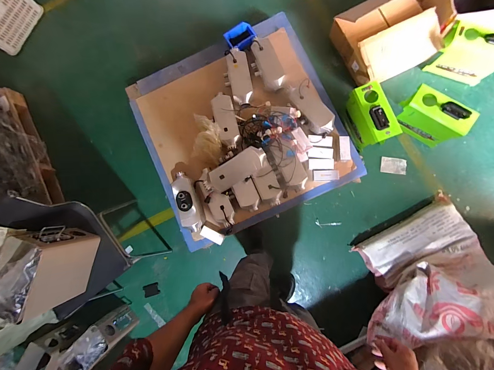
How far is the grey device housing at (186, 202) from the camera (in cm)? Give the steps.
Opposite edges: (177, 172), (196, 232)
True span: about 34.1 cm
Apparent span = sqrt((196 - 177)^2 + (232 - 172)^2) = 63 px
Focal length: about 240 px
Depth = focal length * true span / apparent span = 240 * 34.1 / 63 = 129.9 cm
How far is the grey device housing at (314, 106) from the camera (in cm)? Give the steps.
Opposite edges: (297, 84), (331, 132)
True span: about 32.1 cm
Apparent span = sqrt((331 - 297)^2 + (132 - 84)^2) = 59 px
Depth = focal length * true span / apparent span = 240 * 32.1 / 59 = 130.6 cm
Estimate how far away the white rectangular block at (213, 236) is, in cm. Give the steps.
Opposite edges: (200, 229), (223, 241)
True span: about 13.7 cm
Apparent span = sqrt((223 - 200)^2 + (241 - 229)^2) = 26 px
Depth = focal length * true span / apparent span = 240 * 13.7 / 26 = 126.5 cm
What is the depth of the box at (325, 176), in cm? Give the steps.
Opposite edges: (312, 176), (339, 175)
True span: about 14.7 cm
Apparent span = sqrt((339 - 312)^2 + (176 - 175)^2) = 27 px
Depth = focal length * true span / apparent span = 240 * 14.7 / 27 = 130.7 cm
